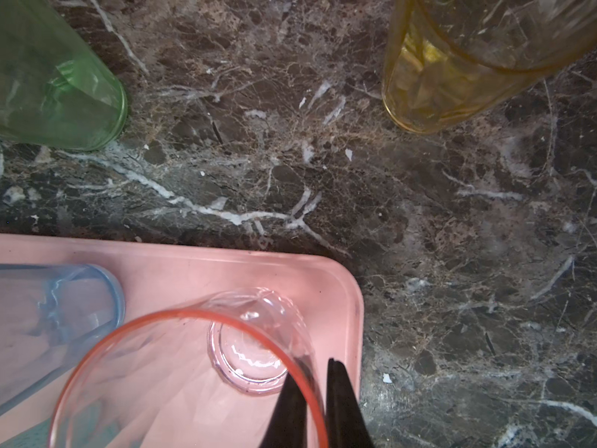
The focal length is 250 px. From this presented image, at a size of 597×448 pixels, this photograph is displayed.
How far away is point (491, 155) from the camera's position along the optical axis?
0.178 metres

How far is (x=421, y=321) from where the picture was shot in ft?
0.586

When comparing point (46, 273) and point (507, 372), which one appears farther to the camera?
point (507, 372)

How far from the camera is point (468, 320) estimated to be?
17.6 centimetres

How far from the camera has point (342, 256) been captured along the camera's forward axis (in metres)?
0.185

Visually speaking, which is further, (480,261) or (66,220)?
(66,220)

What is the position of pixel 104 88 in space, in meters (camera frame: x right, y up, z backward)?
(-0.126, 0.082, -0.175)

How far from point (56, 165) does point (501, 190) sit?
33.3cm

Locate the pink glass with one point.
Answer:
[175,369]

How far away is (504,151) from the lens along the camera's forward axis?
17.7 cm

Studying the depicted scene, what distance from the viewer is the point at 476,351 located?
175mm

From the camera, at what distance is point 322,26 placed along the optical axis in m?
0.190

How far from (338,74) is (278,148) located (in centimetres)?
6.8

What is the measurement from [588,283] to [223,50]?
1.031 feet

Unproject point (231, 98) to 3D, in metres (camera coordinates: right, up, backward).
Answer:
(-0.049, 0.088, -0.194)

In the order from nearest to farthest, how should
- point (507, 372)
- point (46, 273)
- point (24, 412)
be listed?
point (46, 273)
point (507, 372)
point (24, 412)

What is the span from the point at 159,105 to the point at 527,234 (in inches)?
11.33

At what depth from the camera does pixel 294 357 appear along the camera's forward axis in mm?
84
